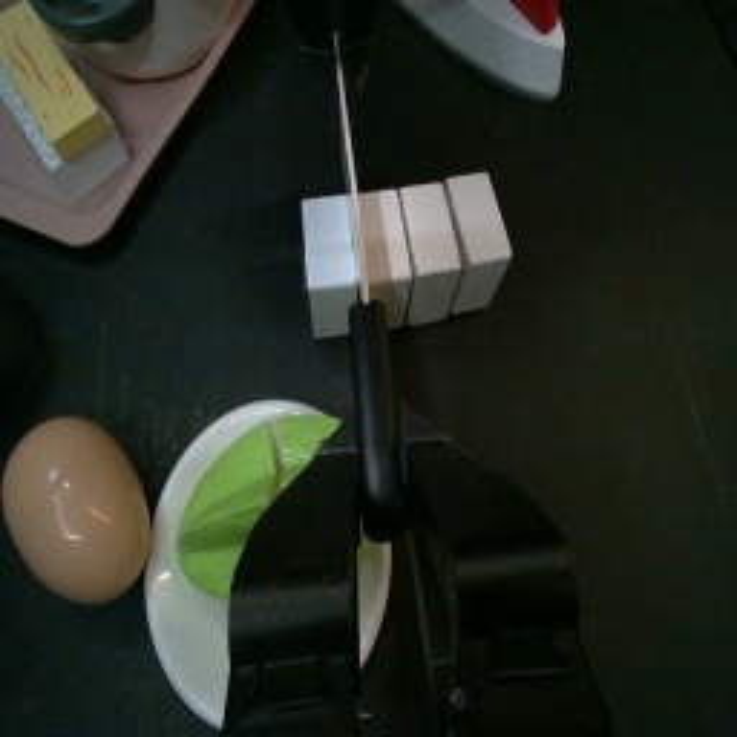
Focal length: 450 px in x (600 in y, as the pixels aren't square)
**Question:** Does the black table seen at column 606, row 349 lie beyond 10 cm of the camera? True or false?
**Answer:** true

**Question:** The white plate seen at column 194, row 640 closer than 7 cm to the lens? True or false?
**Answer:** false

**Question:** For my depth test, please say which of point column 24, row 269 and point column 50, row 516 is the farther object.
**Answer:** Point column 24, row 269 is farther.

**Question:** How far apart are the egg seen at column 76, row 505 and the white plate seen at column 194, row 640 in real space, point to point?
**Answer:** Estimated: 5.8 cm.

